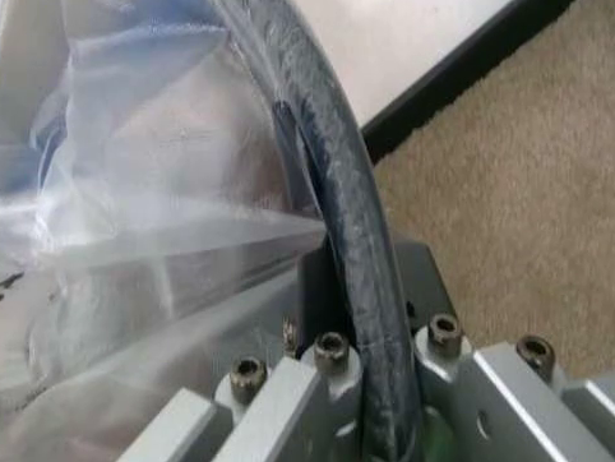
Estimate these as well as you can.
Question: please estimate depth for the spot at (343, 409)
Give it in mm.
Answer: 84

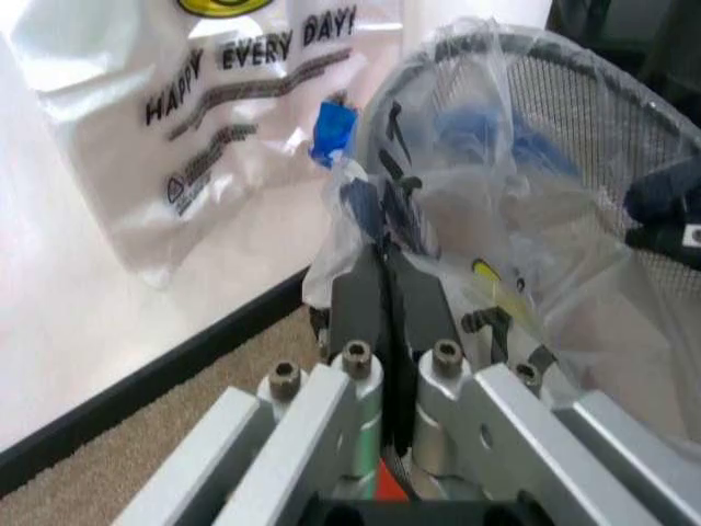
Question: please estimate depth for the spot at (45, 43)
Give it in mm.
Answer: 215

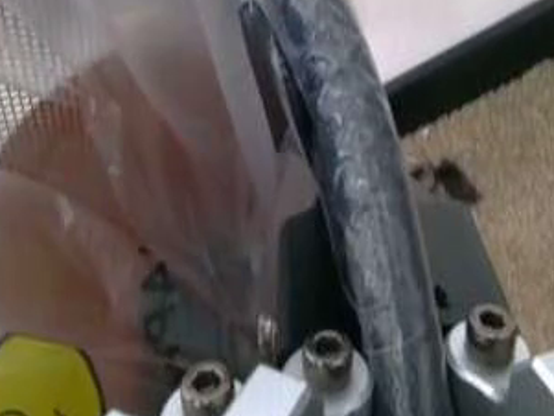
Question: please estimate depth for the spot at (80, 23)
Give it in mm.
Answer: 181

